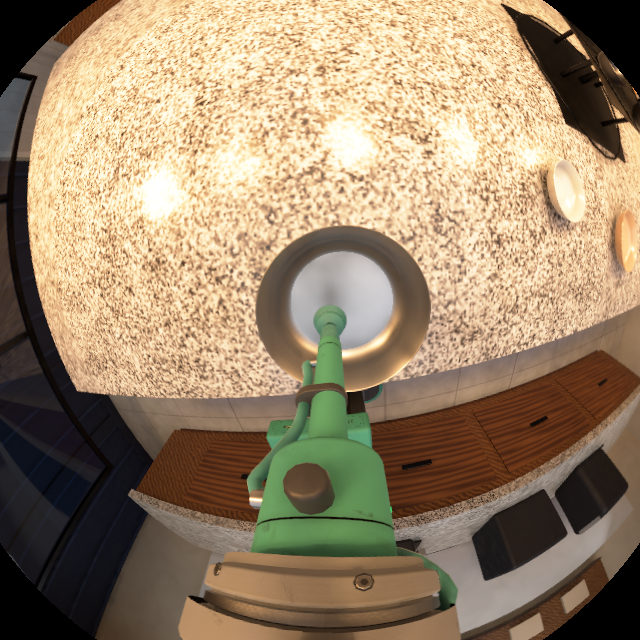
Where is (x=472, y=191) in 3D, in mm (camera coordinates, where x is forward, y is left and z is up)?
(331, -287, 242)

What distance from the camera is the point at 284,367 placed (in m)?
0.256

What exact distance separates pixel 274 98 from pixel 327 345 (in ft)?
1.471

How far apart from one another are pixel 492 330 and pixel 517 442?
1418 mm

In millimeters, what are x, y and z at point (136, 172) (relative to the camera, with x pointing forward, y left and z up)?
(332, 404, 325)

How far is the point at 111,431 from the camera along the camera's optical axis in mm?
1747

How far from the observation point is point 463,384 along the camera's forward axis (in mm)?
1558

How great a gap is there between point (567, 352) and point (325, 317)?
282.9cm

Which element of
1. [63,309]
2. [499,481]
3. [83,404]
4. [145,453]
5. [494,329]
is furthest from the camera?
[145,453]

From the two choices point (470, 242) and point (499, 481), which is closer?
point (470, 242)

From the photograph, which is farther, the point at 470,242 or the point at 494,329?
the point at 494,329

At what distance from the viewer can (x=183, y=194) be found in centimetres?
35.6

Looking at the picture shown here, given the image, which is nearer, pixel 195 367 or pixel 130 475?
pixel 195 367

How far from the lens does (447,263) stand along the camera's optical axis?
38.5 centimetres

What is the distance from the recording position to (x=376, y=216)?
36.5cm

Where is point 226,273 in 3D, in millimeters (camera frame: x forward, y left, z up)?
(411, 175, 87)

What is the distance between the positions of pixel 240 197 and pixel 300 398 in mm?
377

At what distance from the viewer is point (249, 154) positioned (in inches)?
13.04

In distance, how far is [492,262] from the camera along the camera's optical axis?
376mm

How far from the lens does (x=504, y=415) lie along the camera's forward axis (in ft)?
4.306

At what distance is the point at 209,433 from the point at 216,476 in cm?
53.4

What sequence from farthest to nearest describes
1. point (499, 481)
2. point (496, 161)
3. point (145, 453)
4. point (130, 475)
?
point (145, 453) > point (130, 475) > point (499, 481) > point (496, 161)

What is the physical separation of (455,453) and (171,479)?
6.816 ft
